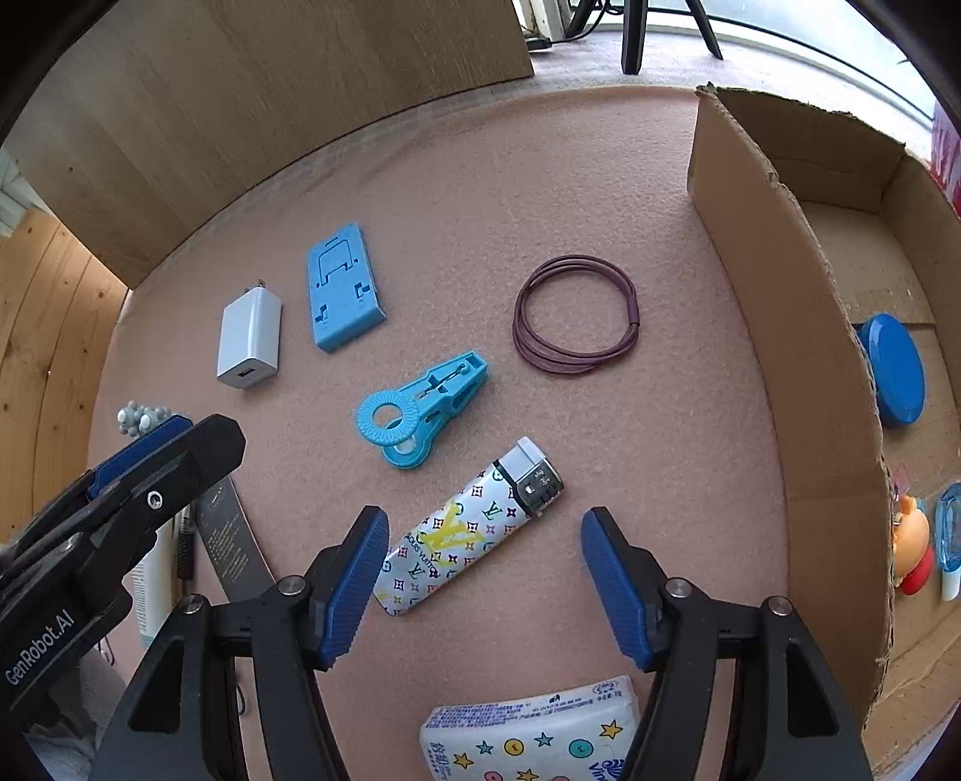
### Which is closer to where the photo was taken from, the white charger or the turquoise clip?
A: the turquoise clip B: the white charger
A

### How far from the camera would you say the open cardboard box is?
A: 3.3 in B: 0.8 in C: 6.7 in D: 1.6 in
A

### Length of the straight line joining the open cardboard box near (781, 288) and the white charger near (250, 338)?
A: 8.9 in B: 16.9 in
A

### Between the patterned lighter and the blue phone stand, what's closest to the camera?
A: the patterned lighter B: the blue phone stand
A

